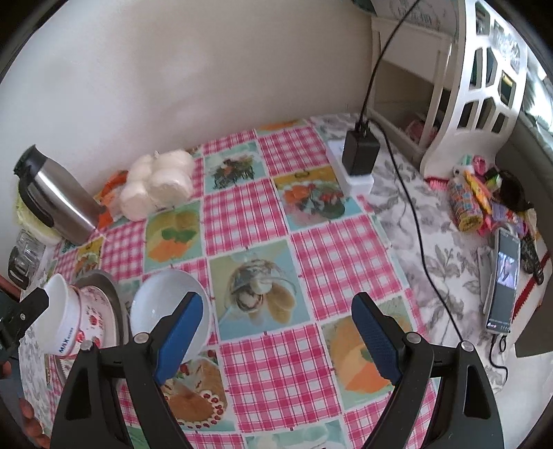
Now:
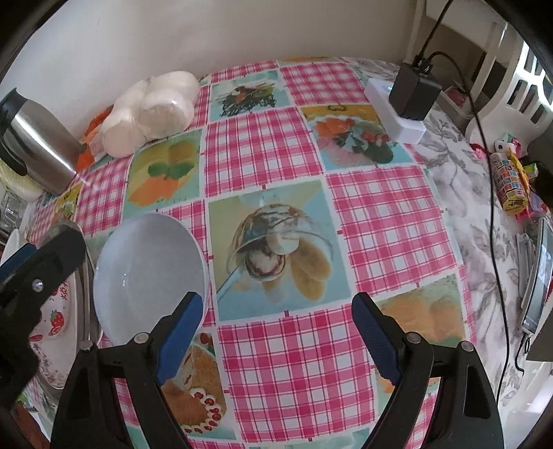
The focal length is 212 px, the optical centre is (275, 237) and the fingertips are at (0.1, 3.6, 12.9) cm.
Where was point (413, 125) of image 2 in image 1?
[362, 180]
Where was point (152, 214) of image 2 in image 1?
[169, 269]
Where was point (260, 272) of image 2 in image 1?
[247, 307]
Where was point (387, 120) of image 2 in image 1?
[341, 179]
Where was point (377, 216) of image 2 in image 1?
[329, 260]
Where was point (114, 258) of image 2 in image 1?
[145, 301]
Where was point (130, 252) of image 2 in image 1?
[156, 298]
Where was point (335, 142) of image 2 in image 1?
[298, 207]
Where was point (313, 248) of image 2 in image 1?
[282, 288]
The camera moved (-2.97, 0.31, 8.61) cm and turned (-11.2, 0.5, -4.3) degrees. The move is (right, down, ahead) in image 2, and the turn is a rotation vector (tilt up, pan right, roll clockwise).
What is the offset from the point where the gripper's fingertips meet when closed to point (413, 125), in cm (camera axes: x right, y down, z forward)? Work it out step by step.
Match in image 1: (362, 180)
Lens distortion: too large to triangulate
Depth ~ 18.9 cm
Right of the camera ~ 16.6 cm
Down from the camera ~ -13.4 cm
From the fingertips = (right, down, depth) - fingertips = (16.6, -13.4, 18.9) - (0.1, 3.6, 12.9) = (16.5, -17.0, 6.0) cm
Between the fingers? no
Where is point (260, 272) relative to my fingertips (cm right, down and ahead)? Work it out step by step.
Match in image 1: (247, 307)
Lens distortion: too large to triangulate
Depth ~ 17.7 cm
Right of the camera = (x - centre x) * depth / focal length = (260 - 275) * 17.7 / 212 = -1.3 cm
Down from the camera = (y - centre y) * depth / focal length = (272 - 237) * 17.7 / 212 = 2.9 cm
From the fingertips = (right, down, depth) - fingertips = (-1.3, 2.9, 17.7) - (0.1, 3.6, 12.9) = (-1.4, -0.7, 4.8) cm
Between the fingers? no
